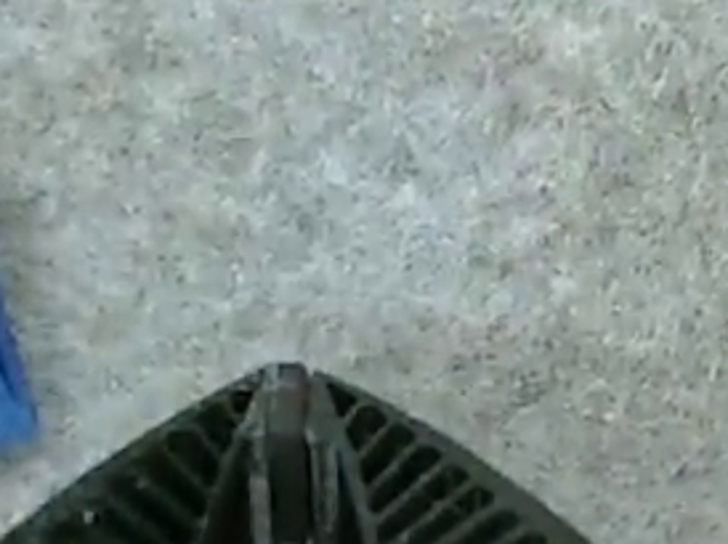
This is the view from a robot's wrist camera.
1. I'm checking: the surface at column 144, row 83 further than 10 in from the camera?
No
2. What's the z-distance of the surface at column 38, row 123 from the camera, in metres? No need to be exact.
~0.14 m
